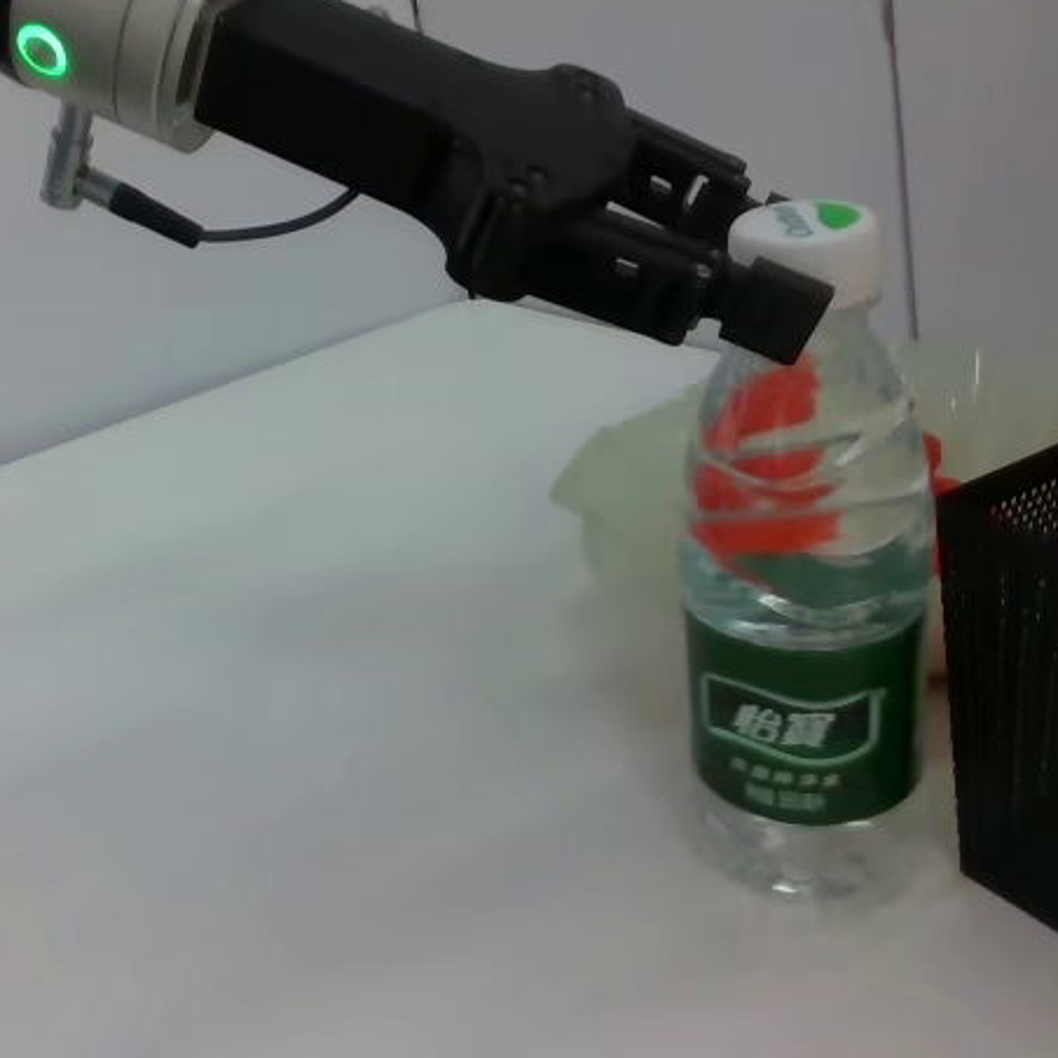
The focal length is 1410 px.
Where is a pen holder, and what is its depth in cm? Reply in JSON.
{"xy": [1007, 525], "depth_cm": 31.9}
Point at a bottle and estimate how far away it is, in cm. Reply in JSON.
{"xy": [808, 541], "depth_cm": 32.7}
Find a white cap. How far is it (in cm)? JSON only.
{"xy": [825, 239], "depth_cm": 31.4}
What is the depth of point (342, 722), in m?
0.525
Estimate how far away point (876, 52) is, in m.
0.624
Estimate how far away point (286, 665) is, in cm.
57.6
